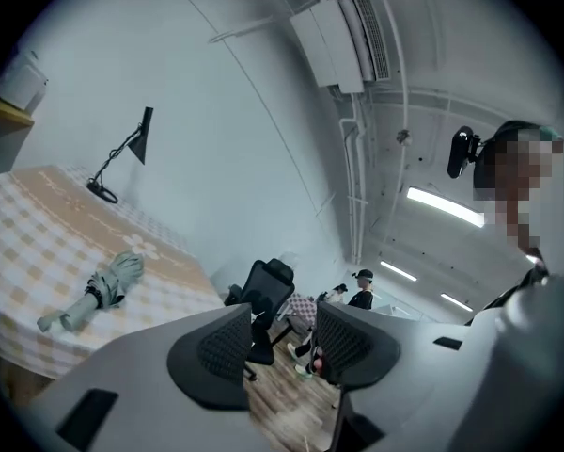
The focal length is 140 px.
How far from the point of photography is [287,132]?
4.048ft

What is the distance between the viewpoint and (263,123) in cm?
105.8

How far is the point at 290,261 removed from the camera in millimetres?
1814

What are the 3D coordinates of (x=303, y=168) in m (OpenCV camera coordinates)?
(0.235, -0.651, 1.524)

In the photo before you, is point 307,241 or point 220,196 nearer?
point 220,196

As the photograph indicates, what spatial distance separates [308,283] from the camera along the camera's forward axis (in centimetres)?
259.2

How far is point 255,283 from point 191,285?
74.2 cm

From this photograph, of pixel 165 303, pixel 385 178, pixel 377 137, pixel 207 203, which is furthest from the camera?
pixel 385 178

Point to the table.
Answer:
(40, 236)

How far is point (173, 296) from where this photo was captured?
0.376 meters

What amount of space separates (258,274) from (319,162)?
1455 mm

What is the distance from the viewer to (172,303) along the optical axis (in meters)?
0.344

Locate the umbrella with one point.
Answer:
(101, 290)

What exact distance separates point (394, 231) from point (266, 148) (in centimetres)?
252.3

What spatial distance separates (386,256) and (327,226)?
1.871 metres

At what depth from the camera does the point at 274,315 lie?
3.710 ft

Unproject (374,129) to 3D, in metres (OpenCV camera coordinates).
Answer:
(1.132, -1.202, 1.378)

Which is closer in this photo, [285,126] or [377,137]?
[285,126]

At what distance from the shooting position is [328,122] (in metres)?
1.519
